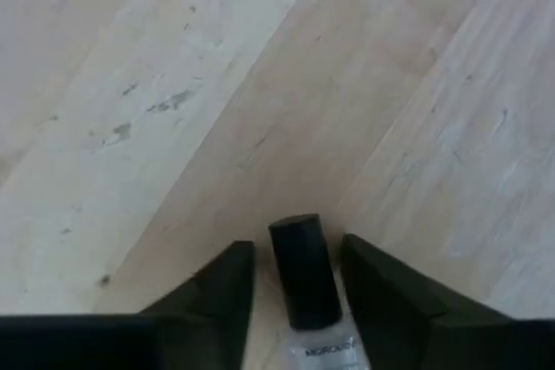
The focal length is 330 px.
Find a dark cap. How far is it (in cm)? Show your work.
Location: (296, 231)
Edges: (293, 217), (318, 327)
Apparent span = sqrt((318 - 293)**2 + (327 - 217)**2) = 113 px
Real span ~ 3.2 cm
Depth = focal length * real span / apparent span = 330 * 3.2 / 113 = 9.3 cm
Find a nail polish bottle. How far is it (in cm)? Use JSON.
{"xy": [323, 342], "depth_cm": 10.3}
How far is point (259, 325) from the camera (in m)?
0.102
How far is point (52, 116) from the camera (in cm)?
10.0
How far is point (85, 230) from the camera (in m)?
0.104
